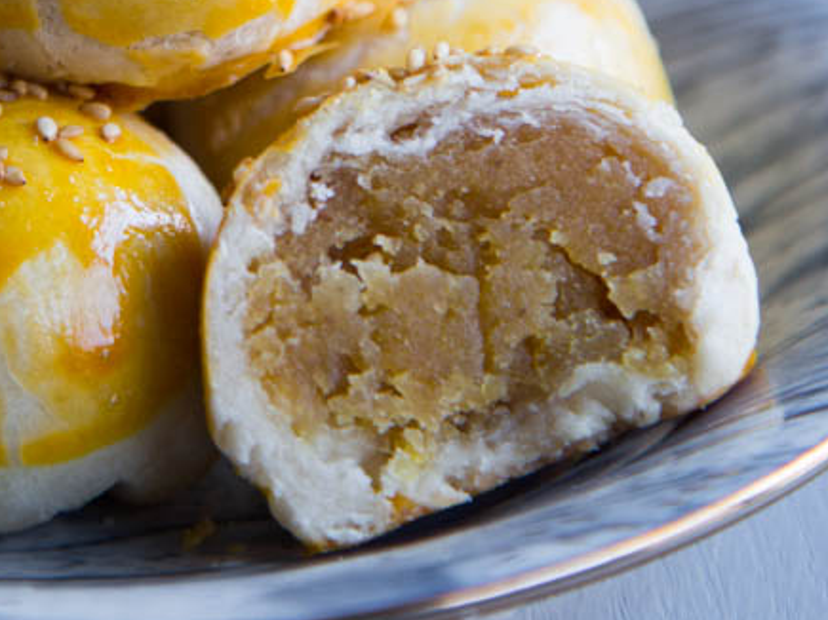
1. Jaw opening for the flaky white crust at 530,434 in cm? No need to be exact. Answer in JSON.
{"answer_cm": 5}
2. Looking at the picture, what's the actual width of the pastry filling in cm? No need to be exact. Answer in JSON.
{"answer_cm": 4}
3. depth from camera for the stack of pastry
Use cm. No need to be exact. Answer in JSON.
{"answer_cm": 33}
